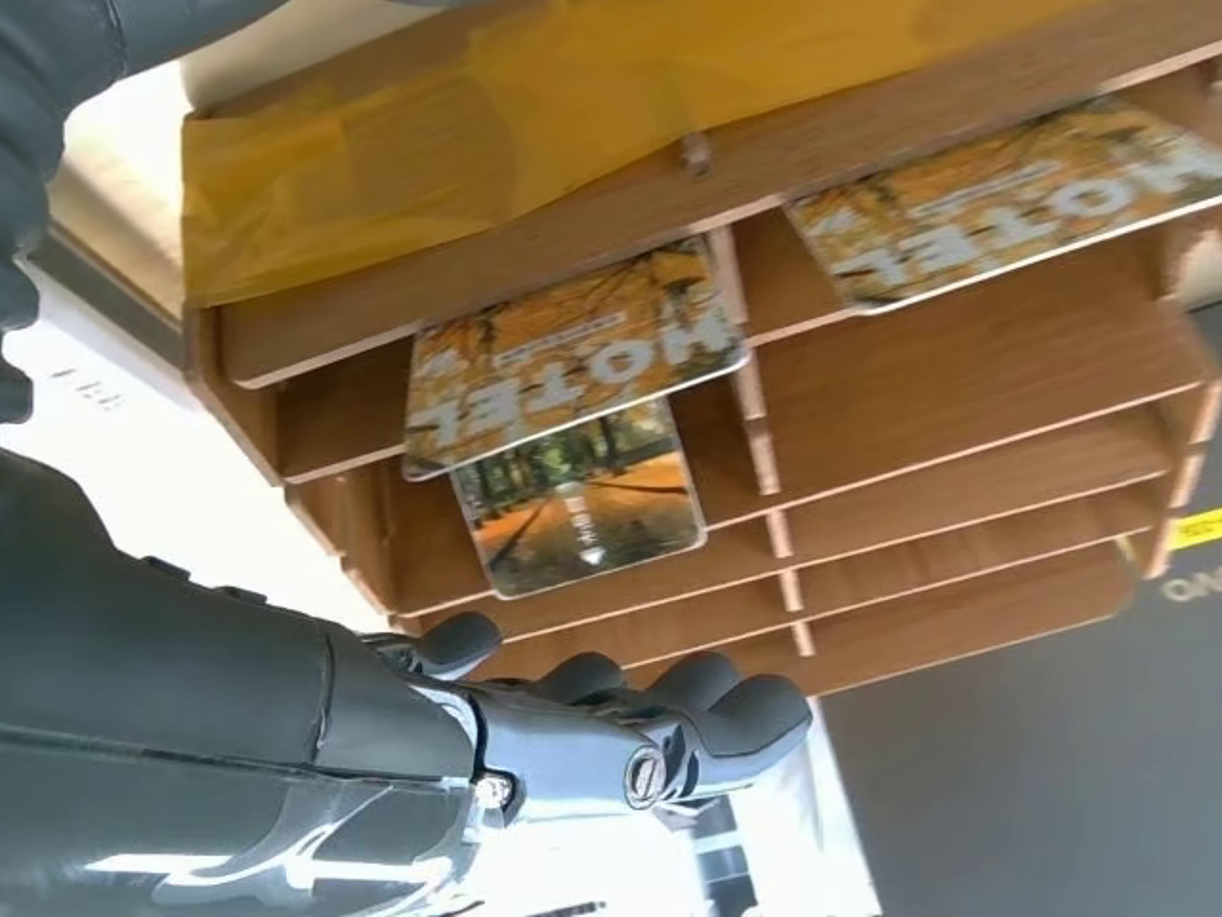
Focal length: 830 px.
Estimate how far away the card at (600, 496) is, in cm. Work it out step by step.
Real size ≈ 5.4 cm
Edge pixels: (472, 536), (685, 470)
Apparent size = √((685 - 472)² + (536 - 470)²) = 223 px
Depth = focal length · real size / apparent size = 830 · 5.4 / 223 = 20.1 cm
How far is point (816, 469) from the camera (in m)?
0.195
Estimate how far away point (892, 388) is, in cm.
19.7
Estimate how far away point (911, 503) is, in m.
0.211
